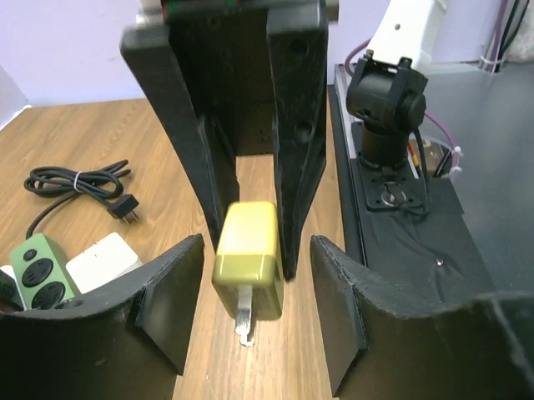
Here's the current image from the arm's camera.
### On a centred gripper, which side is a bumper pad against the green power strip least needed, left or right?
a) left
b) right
b

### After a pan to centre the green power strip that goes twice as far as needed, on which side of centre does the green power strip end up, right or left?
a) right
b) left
a

